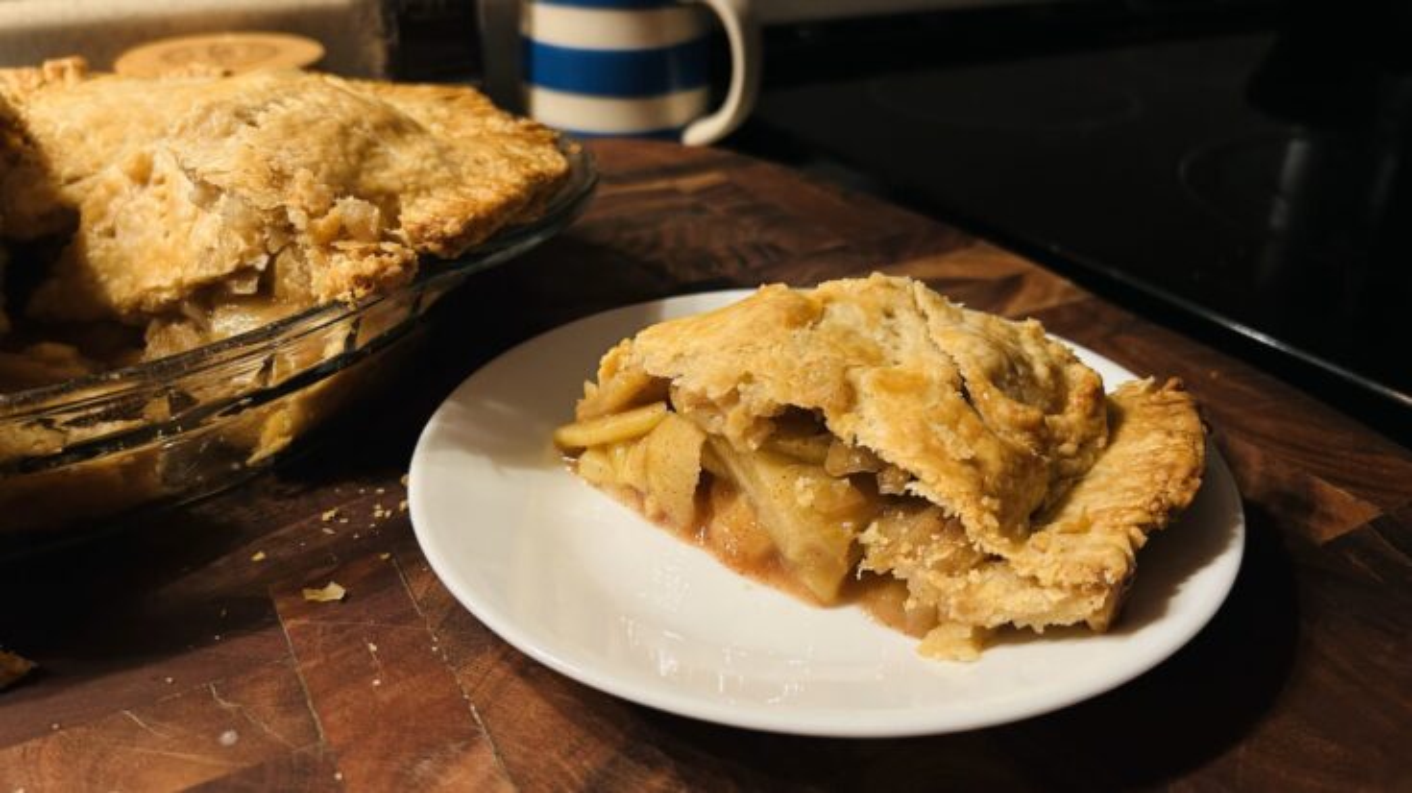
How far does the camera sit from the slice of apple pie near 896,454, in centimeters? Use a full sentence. From where the picture was taken, the slice of apple pie near 896,454 is about 41.3 centimeters away.
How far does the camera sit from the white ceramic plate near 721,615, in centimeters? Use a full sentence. From where the picture was taken, the white ceramic plate near 721,615 is about 41.8 centimeters away.
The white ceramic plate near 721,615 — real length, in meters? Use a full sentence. Physically, the white ceramic plate near 721,615 is about 0.168 meters in length.
